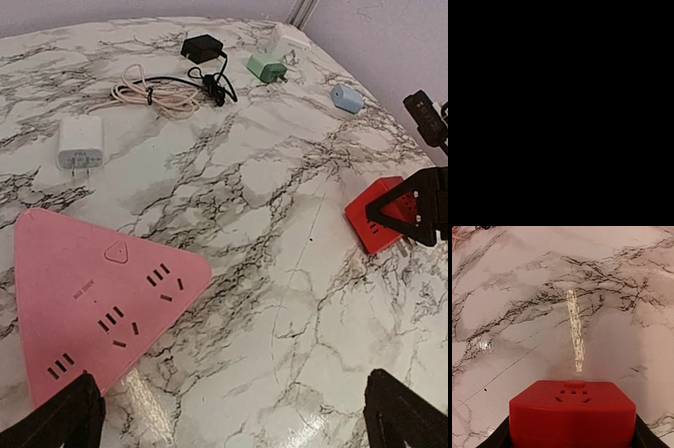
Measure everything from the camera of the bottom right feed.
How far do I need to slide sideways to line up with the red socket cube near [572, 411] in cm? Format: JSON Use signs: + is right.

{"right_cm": 0.2}

